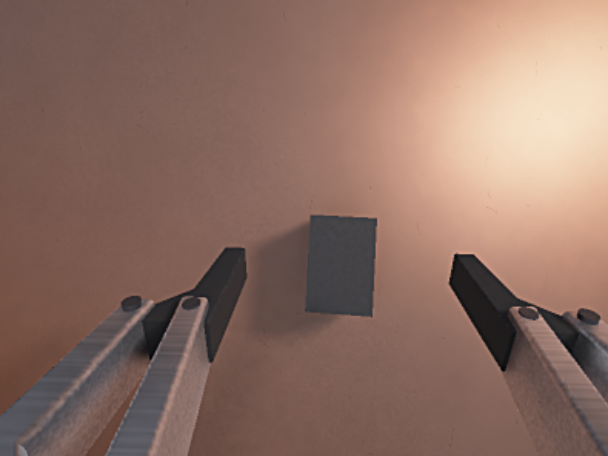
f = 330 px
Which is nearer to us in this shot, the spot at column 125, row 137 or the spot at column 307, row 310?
the spot at column 307, row 310
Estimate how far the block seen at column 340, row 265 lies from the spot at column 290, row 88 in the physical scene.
0.132 meters
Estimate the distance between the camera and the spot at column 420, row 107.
0.219 meters
